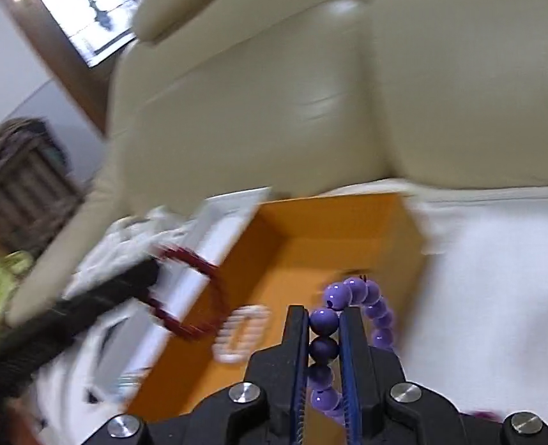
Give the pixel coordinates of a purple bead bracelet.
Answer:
(349, 293)

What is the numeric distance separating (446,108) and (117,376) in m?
0.517

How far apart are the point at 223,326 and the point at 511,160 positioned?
33.7 cm

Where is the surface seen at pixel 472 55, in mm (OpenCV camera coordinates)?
(184, -159, 313)

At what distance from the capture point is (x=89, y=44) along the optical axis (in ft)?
8.610

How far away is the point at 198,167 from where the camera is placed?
0.657 metres

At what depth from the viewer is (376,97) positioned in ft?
1.421

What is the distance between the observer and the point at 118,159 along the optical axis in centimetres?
102.6

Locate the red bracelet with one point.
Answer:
(191, 293)

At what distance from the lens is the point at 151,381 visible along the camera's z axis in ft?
1.181

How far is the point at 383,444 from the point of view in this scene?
0.067m

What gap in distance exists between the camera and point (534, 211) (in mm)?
291

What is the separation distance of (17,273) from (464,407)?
1590 millimetres

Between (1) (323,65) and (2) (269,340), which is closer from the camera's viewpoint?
(2) (269,340)

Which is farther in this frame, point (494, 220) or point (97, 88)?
point (97, 88)

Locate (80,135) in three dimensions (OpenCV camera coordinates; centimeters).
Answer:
(-142.8, -62.0, 258.3)

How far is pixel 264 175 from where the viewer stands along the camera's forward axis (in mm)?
550

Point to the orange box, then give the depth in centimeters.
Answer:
(344,230), 38.8 centimeters

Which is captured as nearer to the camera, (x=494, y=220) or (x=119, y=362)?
(x=494, y=220)

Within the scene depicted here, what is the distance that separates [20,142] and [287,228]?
1857 millimetres
